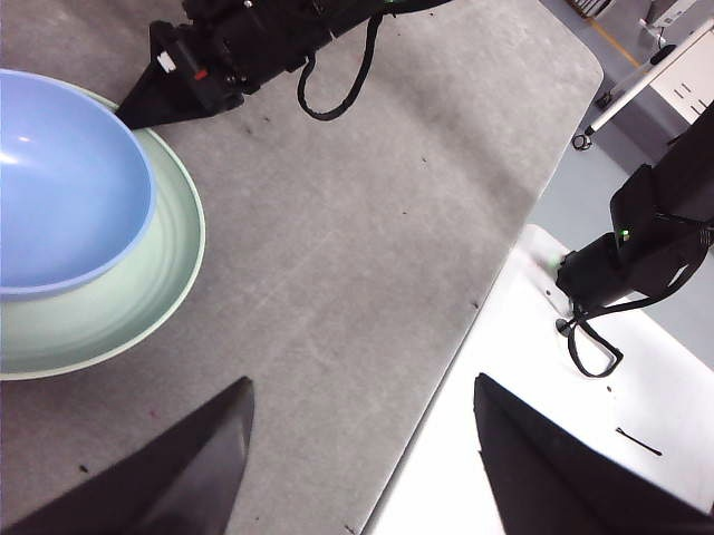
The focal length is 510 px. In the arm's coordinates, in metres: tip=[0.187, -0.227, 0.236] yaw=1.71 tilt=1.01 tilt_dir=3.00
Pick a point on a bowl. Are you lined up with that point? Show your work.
Bowl: pixel (61, 191)
Going straight down, the gripper lands at: (217, 518)
Gap right in the image ≈ -0.126 m
Gap up in the image ≈ 0.169 m
Image right, in the arm's axes = (cos(yaw), sin(yaw)) = (cos(1.71), sin(1.71)) = (-0.139, 0.990)
Image up, in the arm's axes = (-sin(yaw), cos(yaw)) = (-0.990, -0.139)
Move = gap right × image right + gap up × image up = -0.126 × (-0.139, 0.990) + 0.169 × (-0.990, -0.139) = (-0.150, -0.148) m
Goal = tip + move = (0.187, -0.227) + (-0.150, -0.148) = (0.037, -0.375) m
Length of the move = √((-0.150)² + (-0.148)²) = 0.211 m
Lined up (within 0.02 m)? 0.211 ≥ 0.02, so no
